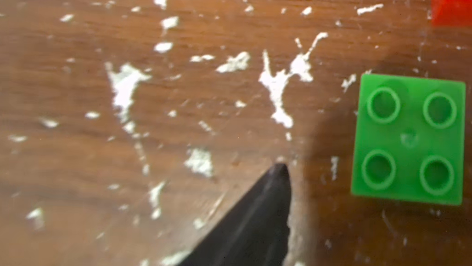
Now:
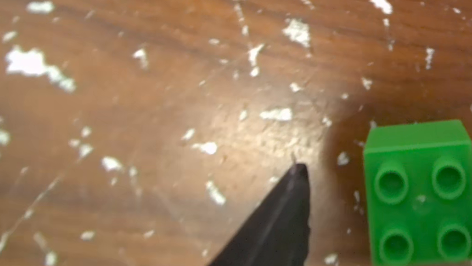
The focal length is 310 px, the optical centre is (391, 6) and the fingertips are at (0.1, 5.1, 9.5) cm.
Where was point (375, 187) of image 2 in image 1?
out of view
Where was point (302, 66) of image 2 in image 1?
[205, 198]
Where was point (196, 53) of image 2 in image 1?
[94, 203]
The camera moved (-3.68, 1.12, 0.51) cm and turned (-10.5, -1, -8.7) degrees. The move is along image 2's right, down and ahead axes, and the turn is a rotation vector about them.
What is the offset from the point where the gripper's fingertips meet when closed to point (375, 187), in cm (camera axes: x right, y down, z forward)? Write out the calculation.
Match in image 1: out of view, so can't triangulate
Depth by eye: about 8.9 cm
Right of the camera: about -0.5 cm
Down from the camera: about 4.8 cm
Offset = (right, down, depth) - fingertips = (-0.5, 4.8, 8.9) - (0.1, 5.1, 9.5) = (-0.6, -0.3, -0.6) cm
Between the fingers? yes
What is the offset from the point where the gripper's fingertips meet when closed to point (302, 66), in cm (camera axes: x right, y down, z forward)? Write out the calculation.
Match in image 1: (205, 198)
Lens distortion: small
Without the rotation = (205, 198) rotated by (10.5, 1, 8.7) degrees = (206, 99)
Disparity in x = 206 - 302 = -96 px
Pixels from centre = 206 - 391 = -185 px
Depth = (focal length * move right - pixels from centre * move ahead) / disparity = (310 * (-3.68) - (-185) * 0.51) / (-96) = (-1140.8 - (-94.35)) / (-96) = -1046.45 / (-96) = 10.9 cm
Right of the camera = (x - centre x) * depth / focal length = (302 - 391) * 10.9 / 310 = -3.1 cm
Down from the camera = (y - centre y) * depth / focal length = (66 - 6) * 10.9 / 310 = 2.1 cm
Offset = (right, down, depth) - fingertips = (-3.1, 2.1, 10.9) - (0.1, 5.1, 9.5) = (-3.2, -3.0, 1.4) cm
Between the fingers? no
